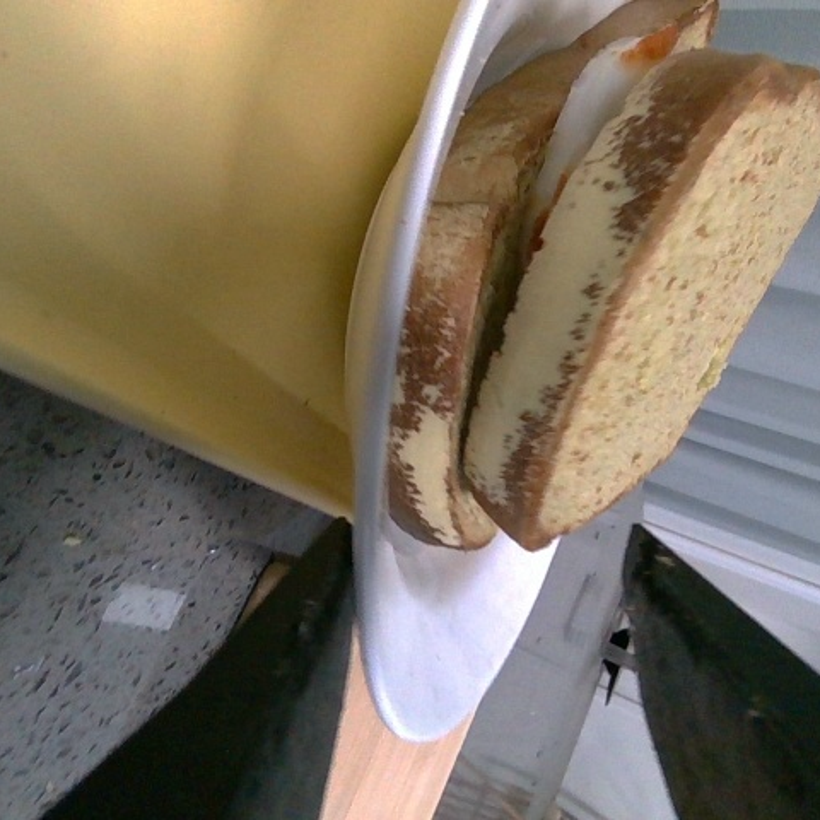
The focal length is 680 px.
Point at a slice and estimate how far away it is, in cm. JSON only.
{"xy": [677, 221], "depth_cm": 9.8}
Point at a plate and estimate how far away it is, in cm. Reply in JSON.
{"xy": [445, 614], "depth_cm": 17.3}
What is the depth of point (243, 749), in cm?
6.0
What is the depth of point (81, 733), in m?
0.123
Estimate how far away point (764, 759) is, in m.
0.067
